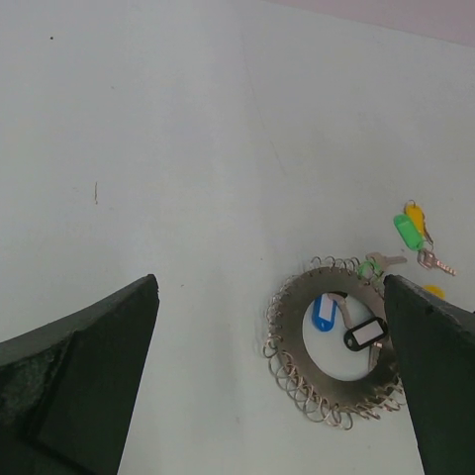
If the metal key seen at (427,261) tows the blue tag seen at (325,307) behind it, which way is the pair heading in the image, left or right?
right

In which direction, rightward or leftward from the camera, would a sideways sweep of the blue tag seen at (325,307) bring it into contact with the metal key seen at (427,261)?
rightward

